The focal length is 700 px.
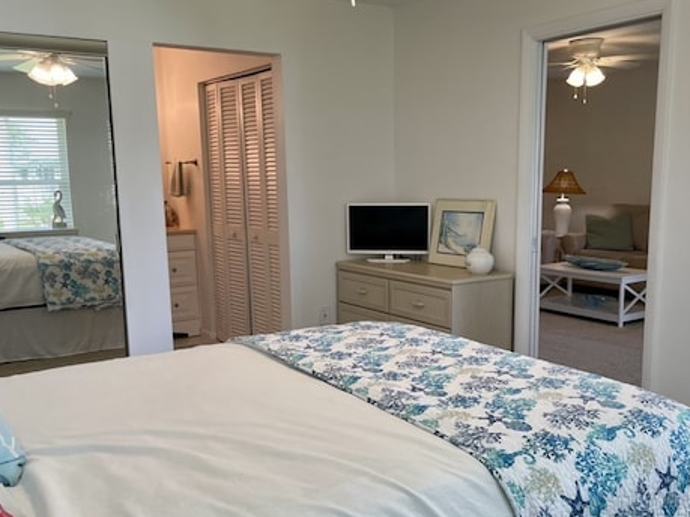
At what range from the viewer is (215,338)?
5524 millimetres

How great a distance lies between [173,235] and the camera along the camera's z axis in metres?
5.47

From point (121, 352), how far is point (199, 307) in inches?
66.9

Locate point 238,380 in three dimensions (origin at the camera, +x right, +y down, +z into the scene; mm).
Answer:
(-315, 362, 2056)

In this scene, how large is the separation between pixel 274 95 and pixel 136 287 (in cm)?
147

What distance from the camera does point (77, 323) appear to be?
3.83 meters

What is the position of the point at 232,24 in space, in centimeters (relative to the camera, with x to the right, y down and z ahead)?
(-64, -133, 408)

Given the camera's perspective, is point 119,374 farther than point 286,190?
No

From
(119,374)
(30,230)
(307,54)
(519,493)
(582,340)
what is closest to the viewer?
(519,493)

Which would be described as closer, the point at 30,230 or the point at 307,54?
the point at 30,230

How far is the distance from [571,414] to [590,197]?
630 centimetres

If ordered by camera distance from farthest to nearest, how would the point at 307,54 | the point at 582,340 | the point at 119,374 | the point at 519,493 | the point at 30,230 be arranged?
the point at 582,340, the point at 307,54, the point at 30,230, the point at 119,374, the point at 519,493

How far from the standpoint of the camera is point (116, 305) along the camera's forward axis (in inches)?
153

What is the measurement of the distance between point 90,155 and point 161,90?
2263 mm

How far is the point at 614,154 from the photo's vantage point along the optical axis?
726cm

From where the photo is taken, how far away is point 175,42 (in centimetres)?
392

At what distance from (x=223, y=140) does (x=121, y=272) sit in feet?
5.49

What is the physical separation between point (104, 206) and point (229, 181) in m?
1.48

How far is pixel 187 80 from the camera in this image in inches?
220

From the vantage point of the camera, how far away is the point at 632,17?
3.15 m

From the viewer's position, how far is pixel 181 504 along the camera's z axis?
1271 mm

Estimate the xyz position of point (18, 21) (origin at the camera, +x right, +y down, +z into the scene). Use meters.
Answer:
(-1.59, -1.15, 3.52)

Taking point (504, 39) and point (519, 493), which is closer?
point (519, 493)
